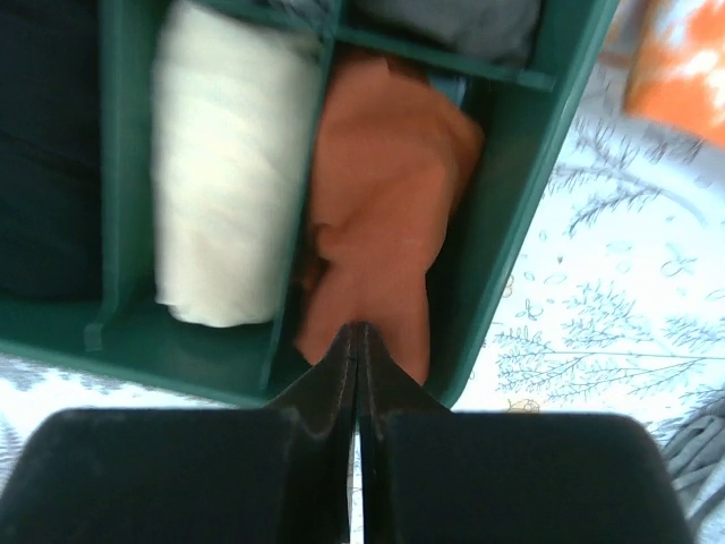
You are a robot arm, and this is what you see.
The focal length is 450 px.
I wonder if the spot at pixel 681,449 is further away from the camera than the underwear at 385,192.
Yes.
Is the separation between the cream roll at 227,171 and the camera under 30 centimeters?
Yes.
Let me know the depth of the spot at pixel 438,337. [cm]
16.9 centimeters.
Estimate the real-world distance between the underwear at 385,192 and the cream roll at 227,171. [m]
0.052 meters.
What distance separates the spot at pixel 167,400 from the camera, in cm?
26.0 centimeters.
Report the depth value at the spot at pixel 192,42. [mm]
130 millimeters.
